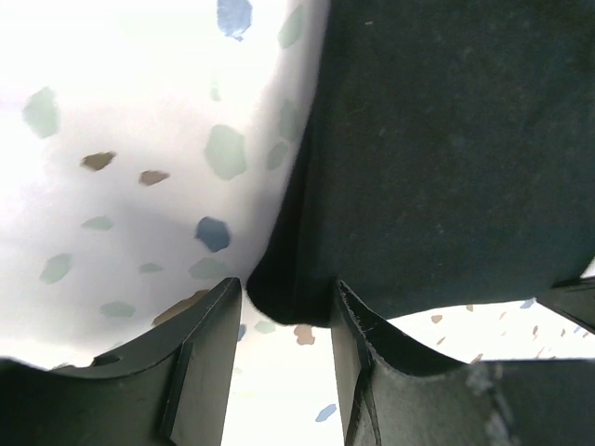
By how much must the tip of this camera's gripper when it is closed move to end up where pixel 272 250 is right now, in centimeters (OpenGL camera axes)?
(-0.5, 1.4, -0.4)

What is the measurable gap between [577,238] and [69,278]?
298 mm

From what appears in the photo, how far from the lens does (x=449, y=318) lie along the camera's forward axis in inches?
9.44

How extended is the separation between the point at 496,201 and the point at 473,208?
18mm

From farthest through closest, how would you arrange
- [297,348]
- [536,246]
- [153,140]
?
[536,246], [297,348], [153,140]

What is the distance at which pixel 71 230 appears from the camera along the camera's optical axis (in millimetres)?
114

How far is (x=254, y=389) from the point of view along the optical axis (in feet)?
0.59

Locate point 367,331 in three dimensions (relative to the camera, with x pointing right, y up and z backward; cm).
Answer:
(1.6, -2.6, -9.0)

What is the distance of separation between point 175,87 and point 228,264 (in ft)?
0.22

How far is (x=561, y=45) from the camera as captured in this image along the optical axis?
0.17 m

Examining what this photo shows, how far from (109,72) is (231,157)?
44 mm

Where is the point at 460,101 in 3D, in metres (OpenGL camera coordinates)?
(0.070, 0.055, -0.160)

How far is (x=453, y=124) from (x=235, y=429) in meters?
0.19

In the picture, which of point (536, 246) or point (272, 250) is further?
point (536, 246)

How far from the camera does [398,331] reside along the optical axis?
0.09 m

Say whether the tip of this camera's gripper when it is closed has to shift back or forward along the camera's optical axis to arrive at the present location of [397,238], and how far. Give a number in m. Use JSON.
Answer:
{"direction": "forward", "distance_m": 0.027}

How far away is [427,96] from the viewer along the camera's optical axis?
15.1 centimetres

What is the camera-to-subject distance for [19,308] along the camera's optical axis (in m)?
0.12

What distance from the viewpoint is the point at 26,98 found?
0.315ft

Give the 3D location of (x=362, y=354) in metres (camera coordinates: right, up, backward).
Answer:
(0.012, -0.027, -0.075)

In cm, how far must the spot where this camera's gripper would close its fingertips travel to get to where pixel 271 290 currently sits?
1.2

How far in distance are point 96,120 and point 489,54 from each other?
15.6 centimetres

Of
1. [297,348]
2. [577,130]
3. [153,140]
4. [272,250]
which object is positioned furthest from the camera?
[577,130]

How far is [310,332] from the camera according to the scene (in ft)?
0.60

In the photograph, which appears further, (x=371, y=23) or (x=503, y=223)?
(x=503, y=223)

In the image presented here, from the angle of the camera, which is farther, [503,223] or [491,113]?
[503,223]

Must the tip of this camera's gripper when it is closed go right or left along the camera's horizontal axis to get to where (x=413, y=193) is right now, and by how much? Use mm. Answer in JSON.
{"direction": "right", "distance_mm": 60}
